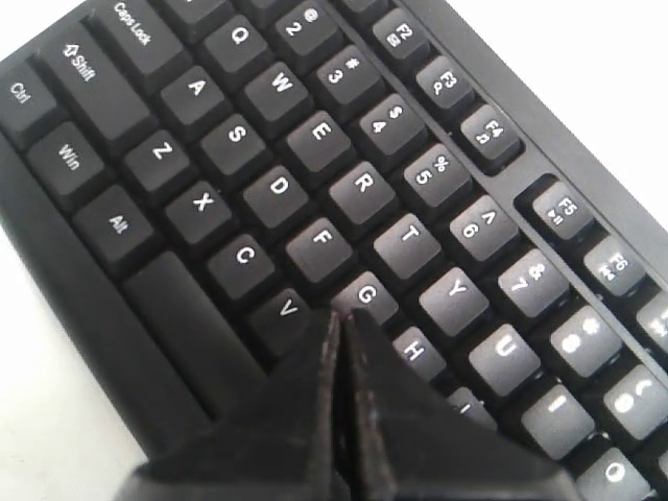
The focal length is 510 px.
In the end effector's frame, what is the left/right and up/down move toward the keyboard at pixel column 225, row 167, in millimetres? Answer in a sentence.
It's 31 mm left and 40 mm up.
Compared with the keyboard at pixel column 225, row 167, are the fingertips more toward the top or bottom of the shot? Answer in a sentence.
The fingertips are nearer the bottom of the shot than the keyboard at pixel column 225, row 167.
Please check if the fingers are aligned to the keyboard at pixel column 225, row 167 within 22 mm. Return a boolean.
false
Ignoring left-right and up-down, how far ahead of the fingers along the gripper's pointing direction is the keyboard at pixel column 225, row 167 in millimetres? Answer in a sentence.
The keyboard at pixel column 225, row 167 is 40 mm ahead.
